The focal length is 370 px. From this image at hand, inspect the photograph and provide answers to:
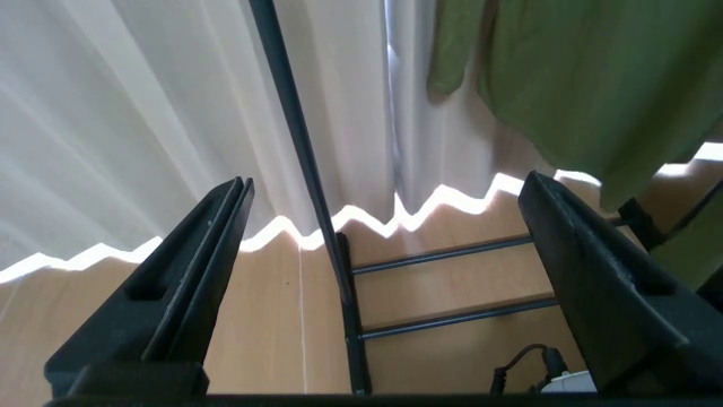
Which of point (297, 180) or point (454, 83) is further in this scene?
point (297, 180)

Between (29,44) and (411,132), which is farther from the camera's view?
(411,132)

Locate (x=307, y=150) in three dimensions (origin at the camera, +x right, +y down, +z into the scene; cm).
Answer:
(-6.3, -6.5, 47.7)

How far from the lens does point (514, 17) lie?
1.599ft

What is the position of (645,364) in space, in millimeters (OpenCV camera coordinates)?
(81, 46, 101)

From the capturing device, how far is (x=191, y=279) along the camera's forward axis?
124mm

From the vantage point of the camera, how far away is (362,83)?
2.233 ft

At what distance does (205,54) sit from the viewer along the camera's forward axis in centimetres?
59.5

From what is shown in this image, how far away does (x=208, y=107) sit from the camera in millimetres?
670

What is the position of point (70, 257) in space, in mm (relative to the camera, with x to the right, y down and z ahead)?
(-770, 152, 985)

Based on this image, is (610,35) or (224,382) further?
(224,382)

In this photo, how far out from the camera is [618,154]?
505 mm

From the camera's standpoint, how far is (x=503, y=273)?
88.3 cm

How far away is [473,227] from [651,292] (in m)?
0.89

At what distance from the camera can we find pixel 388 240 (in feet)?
3.24

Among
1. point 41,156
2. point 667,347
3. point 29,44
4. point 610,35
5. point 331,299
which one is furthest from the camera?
point 331,299

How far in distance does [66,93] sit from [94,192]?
0.26m

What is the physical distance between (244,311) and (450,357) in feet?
1.64

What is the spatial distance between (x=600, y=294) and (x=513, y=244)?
2.842 feet

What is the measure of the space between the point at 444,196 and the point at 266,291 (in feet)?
1.76

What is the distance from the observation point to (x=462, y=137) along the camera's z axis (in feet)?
2.74

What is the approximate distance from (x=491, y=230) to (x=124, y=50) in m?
0.87

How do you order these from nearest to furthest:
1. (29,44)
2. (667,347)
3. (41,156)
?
1. (667,347)
2. (29,44)
3. (41,156)
